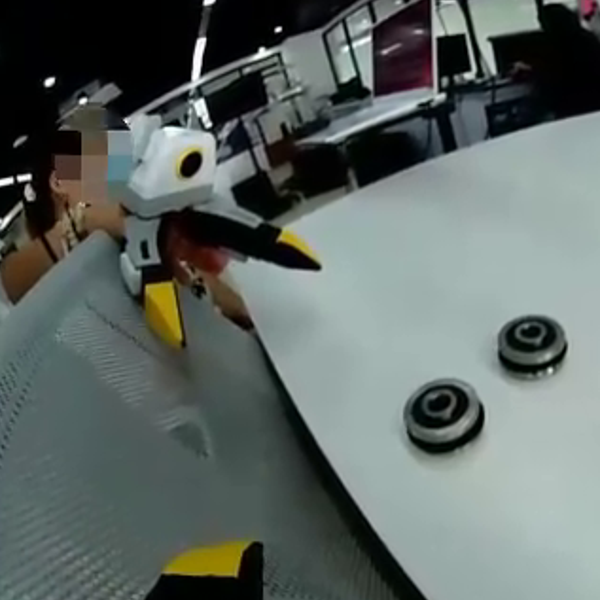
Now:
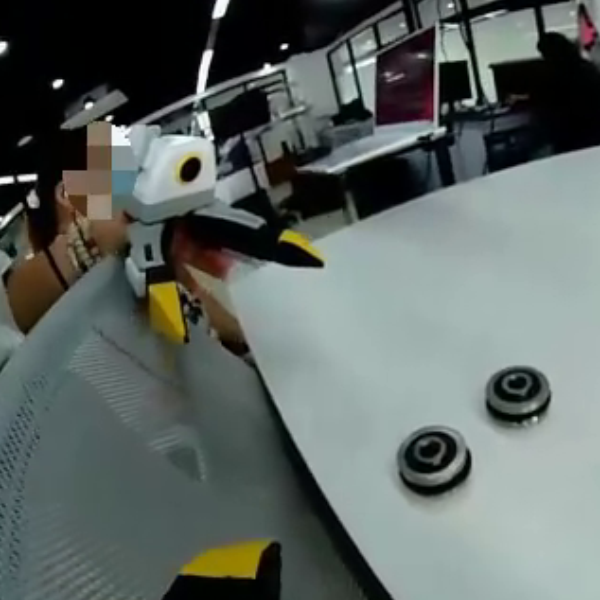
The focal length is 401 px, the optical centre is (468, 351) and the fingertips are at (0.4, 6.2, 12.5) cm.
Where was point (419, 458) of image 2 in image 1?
[427, 413]
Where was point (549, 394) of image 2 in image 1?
[565, 344]
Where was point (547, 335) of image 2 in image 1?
[559, 288]
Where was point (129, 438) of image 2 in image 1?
[126, 410]
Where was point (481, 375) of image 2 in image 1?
[492, 326]
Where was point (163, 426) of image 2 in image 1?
[166, 407]
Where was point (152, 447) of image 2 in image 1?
[153, 423]
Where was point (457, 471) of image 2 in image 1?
[468, 427]
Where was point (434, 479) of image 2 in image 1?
[444, 435]
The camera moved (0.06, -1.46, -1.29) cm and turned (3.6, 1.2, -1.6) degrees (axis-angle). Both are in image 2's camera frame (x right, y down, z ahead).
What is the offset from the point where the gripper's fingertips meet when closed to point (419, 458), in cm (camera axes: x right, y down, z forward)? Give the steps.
Same point in image 1: (427, 413)
Lens distortion: too large to triangulate
Depth ≈ 22.8 cm
Right of the camera ≈ -2.9 cm
Down from the camera ≈ 6.3 cm
Offset = (right, down, depth) - fingertips = (-2.9, 6.3, 22.8) - (0.4, 6.2, 12.5) = (-3.3, 0.1, 10.3) cm
If I closed now, would that point be between the fingertips? no
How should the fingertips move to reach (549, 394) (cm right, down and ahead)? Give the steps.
Same point in image 1: (565, 344)
Lens distortion: small
Without the rotation = (565, 344) rotated by (-3.6, -1.2, 1.6) degrees = (556, 372)
Parallax in y = 372 - 394 = -22 px
Pixels from centre = 372 - 351 = 21 px
Depth = (focal length * move down - pixels from centre * move ahead) / parallax = (401 * (-1.46) - 21 * (-1.29)) / (-22) = (-585.46 - (-27.09)) / (-22) = -558.37 / (-22) = 25.4 cm
Right of the camera ≈ 5.3 cm
Down from the camera ≈ 2.8 cm
Offset = (right, down, depth) - fingertips = (5.3, 2.8, 25.4) - (0.4, 6.2, 12.5) = (4.9, -3.4, 12.9) cm
If I closed now, would that point be between the fingertips? no
